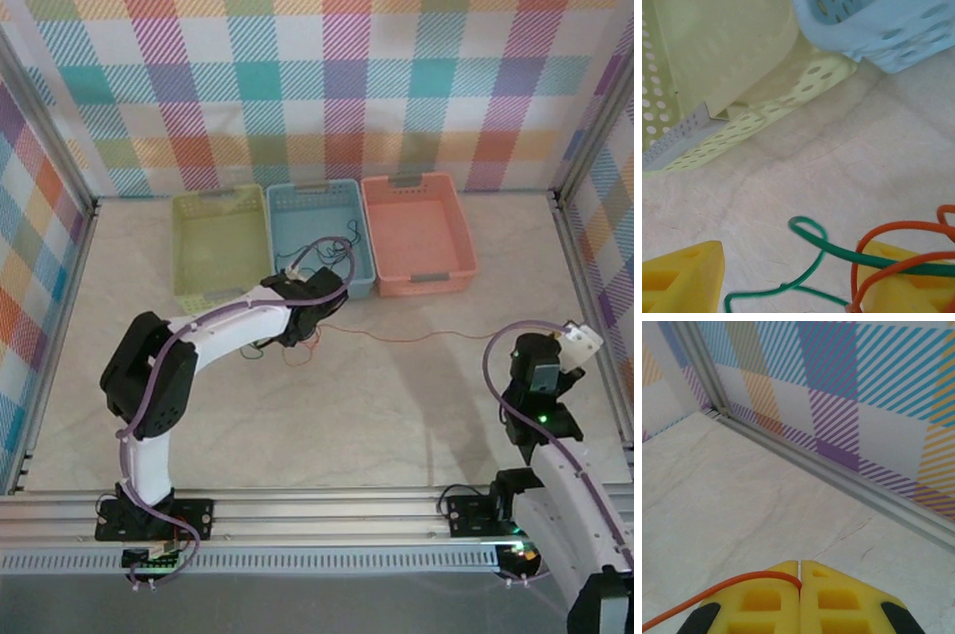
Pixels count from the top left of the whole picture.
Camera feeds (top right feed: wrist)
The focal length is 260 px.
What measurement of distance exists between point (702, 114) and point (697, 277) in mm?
81

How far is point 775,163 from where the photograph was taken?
205 mm

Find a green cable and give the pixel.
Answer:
(888,261)

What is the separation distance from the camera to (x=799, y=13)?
8.9 cm

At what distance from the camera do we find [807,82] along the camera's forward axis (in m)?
0.147

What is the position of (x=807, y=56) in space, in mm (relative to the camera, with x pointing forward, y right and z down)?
(115, 4, -45)

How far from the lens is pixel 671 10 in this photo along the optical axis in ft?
0.907

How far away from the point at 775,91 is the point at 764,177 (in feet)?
0.294

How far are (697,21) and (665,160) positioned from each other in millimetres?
171

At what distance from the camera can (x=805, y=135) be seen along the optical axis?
0.189 m

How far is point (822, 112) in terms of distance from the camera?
0.180 metres

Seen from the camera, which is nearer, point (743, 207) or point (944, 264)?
point (944, 264)

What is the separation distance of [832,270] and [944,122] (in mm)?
118

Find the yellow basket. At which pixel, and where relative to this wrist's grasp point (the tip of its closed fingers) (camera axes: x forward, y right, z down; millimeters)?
(679, 78), offset (178, -125, -120)

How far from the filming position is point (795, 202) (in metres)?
0.196

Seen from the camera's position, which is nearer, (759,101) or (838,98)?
(759,101)

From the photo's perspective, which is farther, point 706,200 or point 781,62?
point 706,200

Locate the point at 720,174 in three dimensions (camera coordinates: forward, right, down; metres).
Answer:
(0.243, -0.076, 0.017)

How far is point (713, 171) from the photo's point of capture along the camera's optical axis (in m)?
0.248
